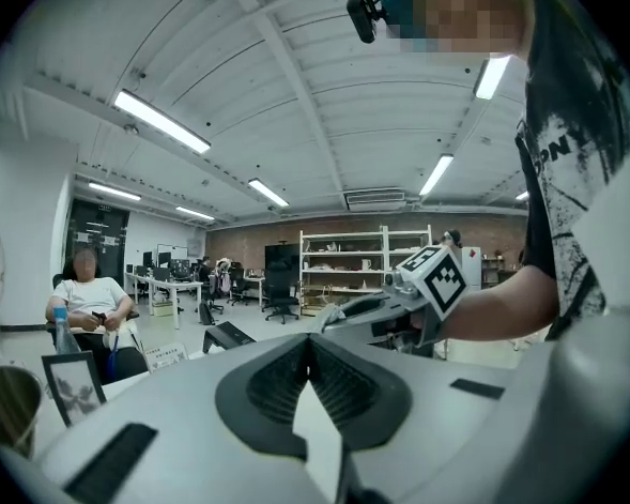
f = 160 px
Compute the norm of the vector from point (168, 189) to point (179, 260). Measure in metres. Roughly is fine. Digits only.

2.3

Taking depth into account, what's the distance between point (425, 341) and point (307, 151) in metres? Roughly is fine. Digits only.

2.8

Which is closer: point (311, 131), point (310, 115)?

point (310, 115)

